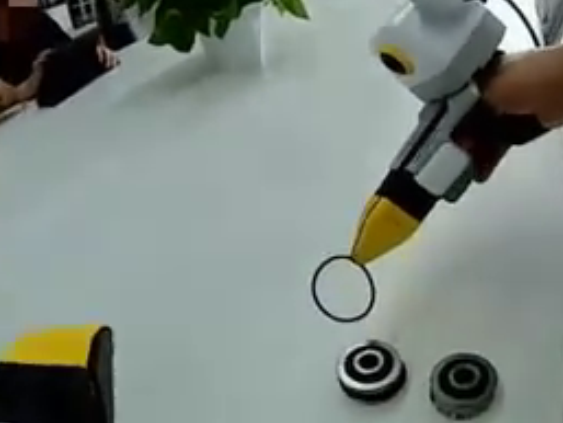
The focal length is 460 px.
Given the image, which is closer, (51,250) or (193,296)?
(193,296)

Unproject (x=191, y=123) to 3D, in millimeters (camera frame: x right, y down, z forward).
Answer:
(-143, -133, 709)

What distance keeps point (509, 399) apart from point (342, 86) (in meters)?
0.577

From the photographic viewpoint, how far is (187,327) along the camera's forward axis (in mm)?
364

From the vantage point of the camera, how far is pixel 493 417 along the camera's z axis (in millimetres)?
243

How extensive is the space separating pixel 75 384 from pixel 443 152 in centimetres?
23.3

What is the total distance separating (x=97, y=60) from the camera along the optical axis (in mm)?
1068

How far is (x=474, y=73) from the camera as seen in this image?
261mm

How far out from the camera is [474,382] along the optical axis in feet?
0.813

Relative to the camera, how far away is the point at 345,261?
1.290ft

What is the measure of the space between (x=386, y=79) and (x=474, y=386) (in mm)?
569

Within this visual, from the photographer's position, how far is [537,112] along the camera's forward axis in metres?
0.271

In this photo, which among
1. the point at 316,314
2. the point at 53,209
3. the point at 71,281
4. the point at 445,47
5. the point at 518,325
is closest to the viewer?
the point at 445,47

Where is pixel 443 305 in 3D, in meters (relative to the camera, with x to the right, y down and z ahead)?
(0.118, 0.074, 0.328)

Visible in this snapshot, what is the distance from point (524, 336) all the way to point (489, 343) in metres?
0.026

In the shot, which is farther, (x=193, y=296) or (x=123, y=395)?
(x=193, y=296)

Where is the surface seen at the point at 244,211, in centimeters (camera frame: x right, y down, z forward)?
(-3.9, 0.1, 48.5)

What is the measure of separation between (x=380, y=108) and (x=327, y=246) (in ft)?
0.971

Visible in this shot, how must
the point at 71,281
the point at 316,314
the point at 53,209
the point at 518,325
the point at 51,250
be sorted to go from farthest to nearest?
1. the point at 53,209
2. the point at 51,250
3. the point at 71,281
4. the point at 316,314
5. the point at 518,325

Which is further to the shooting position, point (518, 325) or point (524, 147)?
point (524, 147)

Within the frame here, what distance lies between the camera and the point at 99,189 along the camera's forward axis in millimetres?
583

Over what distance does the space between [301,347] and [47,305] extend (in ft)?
0.833

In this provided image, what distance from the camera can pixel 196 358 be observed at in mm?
335
